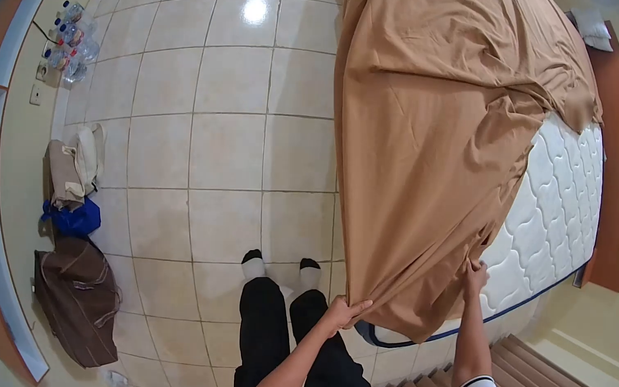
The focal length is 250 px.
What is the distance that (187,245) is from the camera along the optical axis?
932 mm

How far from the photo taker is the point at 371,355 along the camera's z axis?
1.151m

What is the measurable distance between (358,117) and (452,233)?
13.36 inches

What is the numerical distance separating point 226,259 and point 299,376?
695 millimetres

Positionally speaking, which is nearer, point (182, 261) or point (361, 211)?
point (361, 211)

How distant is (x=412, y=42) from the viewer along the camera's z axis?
0.481m

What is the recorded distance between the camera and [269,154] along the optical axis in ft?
3.157

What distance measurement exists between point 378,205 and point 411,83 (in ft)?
0.926

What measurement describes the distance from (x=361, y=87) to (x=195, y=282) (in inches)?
37.56

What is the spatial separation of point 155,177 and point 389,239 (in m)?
0.894

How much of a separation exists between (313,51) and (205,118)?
511 mm

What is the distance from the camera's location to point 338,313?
465 mm

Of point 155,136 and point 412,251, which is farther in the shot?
point 155,136

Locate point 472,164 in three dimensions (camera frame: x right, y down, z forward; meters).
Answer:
(0.396, -0.073, 0.520)

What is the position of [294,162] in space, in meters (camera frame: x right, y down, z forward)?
(-0.059, -0.121, 0.983)

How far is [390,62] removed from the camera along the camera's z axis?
471 millimetres

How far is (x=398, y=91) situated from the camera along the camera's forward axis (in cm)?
49.1

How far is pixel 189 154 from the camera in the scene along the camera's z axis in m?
0.900

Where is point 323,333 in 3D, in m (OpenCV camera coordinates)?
(0.023, 0.264, 0.427)

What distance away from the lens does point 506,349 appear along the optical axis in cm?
115.4

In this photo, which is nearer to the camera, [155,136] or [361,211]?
[361,211]
